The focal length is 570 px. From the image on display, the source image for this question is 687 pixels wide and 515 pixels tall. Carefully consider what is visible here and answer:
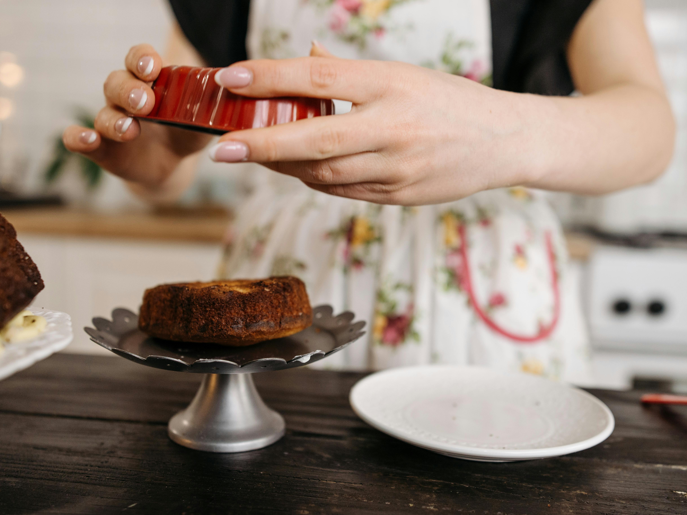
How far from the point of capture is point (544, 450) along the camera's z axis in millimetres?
454

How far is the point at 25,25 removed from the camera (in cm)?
207

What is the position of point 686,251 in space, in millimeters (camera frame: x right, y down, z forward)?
(843, -16, 1399)

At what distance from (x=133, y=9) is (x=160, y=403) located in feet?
5.94

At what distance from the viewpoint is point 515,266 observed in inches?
34.6

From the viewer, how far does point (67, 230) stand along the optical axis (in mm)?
1525

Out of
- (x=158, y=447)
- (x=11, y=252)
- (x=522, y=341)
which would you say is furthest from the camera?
(x=522, y=341)

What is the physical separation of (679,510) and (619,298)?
41.6 inches

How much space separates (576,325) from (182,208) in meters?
1.34

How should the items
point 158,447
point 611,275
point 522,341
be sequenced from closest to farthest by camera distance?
1. point 158,447
2. point 522,341
3. point 611,275

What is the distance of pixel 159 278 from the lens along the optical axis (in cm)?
154

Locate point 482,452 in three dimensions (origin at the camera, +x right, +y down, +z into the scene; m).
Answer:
(0.11, 0.16, 0.45)

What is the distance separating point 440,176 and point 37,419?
0.45 m

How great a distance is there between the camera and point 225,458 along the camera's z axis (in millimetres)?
486

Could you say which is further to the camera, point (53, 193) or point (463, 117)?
point (53, 193)

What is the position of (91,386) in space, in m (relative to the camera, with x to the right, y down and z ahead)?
(-0.29, 0.15, 0.64)

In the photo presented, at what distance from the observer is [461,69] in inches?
35.1

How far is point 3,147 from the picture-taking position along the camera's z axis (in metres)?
2.12

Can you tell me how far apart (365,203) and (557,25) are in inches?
15.0

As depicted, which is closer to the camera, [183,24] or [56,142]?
[183,24]

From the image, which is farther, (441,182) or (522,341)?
(522,341)

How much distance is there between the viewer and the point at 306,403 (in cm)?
62

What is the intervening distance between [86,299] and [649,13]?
6.24ft
